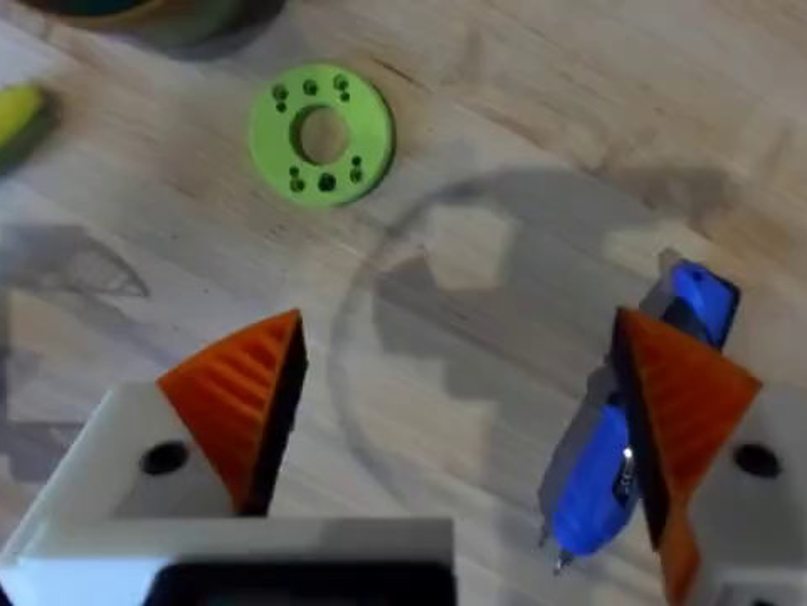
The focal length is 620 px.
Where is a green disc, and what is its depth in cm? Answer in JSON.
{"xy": [311, 86], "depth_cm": 38.7}
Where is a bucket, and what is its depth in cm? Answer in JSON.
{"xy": [170, 24], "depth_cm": 32.8}
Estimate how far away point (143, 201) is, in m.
0.409
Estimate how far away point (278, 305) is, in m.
0.417
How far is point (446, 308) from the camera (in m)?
0.416
